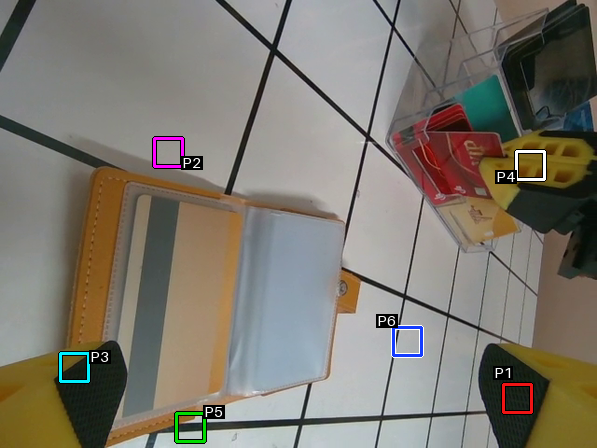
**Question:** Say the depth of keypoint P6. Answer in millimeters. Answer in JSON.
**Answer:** {"estimate_mm": 324}

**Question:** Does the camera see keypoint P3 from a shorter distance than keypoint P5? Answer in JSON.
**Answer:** {"estimate": true}

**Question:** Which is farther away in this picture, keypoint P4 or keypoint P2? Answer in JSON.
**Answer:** {"estimate": "keypoint P4"}

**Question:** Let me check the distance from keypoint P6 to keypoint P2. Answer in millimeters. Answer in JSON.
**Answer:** {"estimate_mm": 260}

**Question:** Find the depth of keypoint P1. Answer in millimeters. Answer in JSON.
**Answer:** {"estimate_mm": 79}

